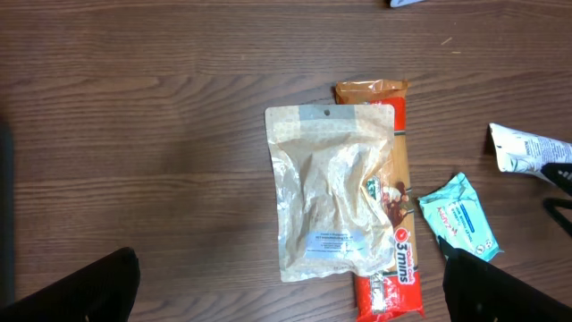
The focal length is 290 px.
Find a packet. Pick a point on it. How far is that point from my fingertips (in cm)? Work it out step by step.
Where the fingertips would meet: pixel (284, 264), depth ≈ 9.5 cm
Packet: pixel (331, 139), depth ≈ 35.5 cm
Ahead = object depth - fingertip depth = 35.5 - 9.5 = 26.0 cm
Right of the fingertips ≈ 5.4 cm
Down from the fingertips ≈ -6.1 cm
Total distance = √(ahead² + right² + down²) = √(26.0² + 5.4² + (-6.1)²) = 27.2 cm
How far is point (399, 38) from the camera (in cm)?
39.9
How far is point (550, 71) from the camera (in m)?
0.430
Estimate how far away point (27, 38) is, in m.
0.343
